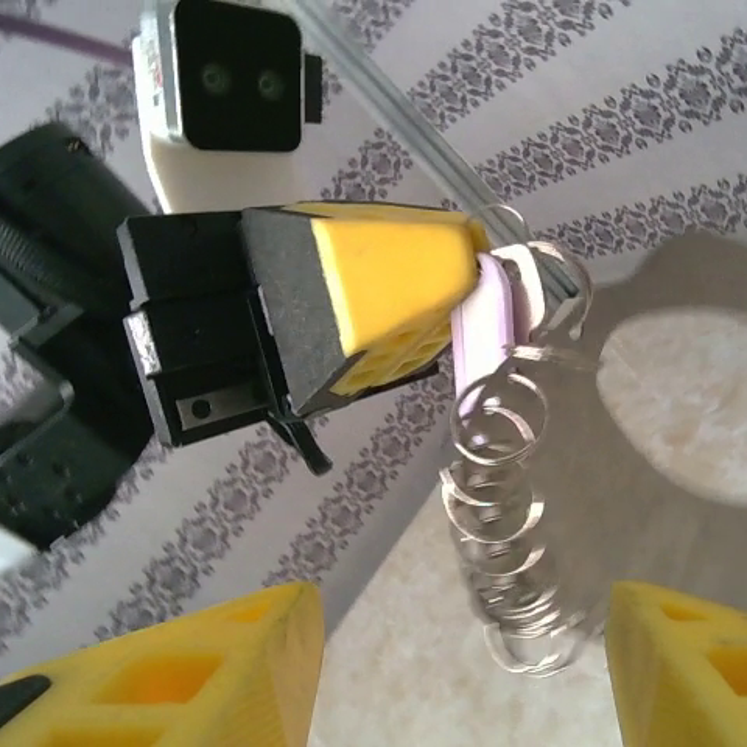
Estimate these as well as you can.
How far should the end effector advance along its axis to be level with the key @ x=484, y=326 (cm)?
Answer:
7.1 cm.
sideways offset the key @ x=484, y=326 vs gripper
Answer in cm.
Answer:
0.5 cm to the right.
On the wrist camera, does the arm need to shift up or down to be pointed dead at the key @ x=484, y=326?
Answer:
Up.
